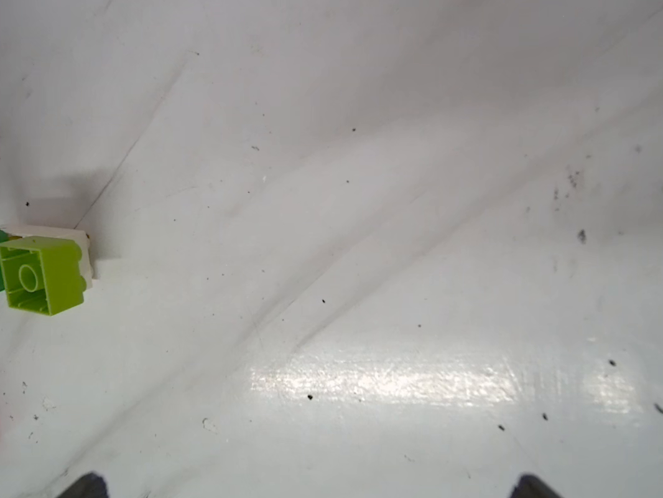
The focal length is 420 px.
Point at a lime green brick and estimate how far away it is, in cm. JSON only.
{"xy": [40, 261], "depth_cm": 20.6}
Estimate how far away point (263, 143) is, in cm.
18.4
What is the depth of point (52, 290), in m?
0.21
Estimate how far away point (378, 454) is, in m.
0.20
